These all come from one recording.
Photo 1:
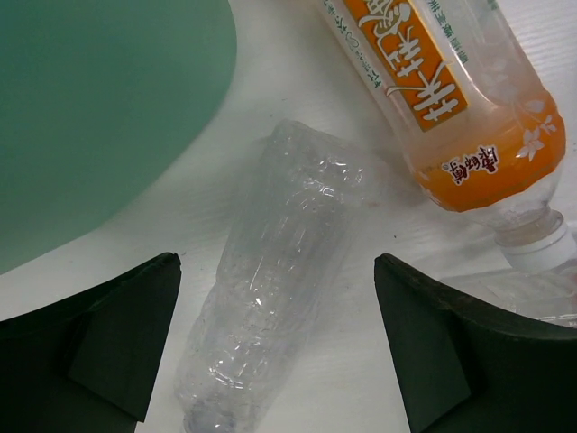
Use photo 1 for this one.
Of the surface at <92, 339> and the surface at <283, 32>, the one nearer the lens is the surface at <92, 339>.
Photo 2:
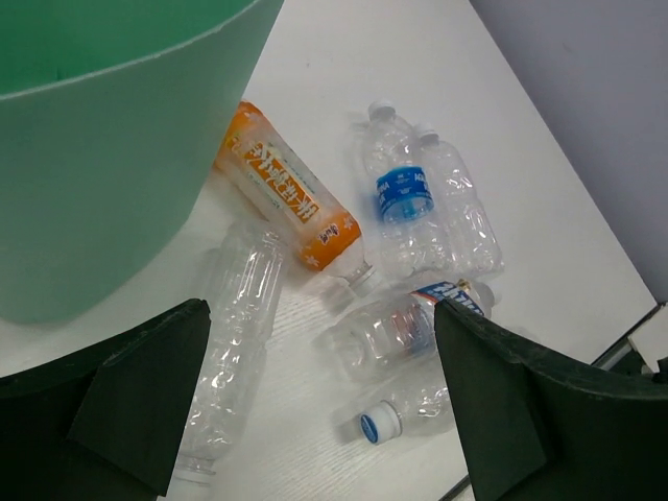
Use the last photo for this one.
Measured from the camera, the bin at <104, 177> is 16.2 cm away.
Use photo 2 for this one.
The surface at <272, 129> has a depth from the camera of 38.5 cm.
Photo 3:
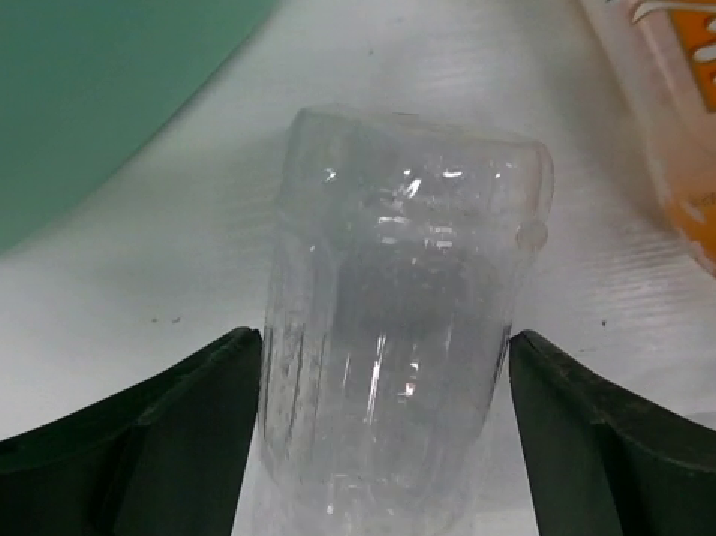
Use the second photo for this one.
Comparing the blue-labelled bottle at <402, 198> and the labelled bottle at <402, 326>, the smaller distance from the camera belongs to the labelled bottle.
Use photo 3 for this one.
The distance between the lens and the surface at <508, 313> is 17.0 cm.
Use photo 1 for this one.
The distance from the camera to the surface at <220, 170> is 21.1 cm.
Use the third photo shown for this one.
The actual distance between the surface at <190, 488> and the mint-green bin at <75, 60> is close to 12.8 cm.
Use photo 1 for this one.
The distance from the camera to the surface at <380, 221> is 20.9 cm.
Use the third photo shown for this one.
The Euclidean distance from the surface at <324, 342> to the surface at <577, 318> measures 7.5 cm.
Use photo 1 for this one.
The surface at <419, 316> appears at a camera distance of 10.1 cm.
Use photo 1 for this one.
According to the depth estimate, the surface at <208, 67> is 15.9 cm from the camera.
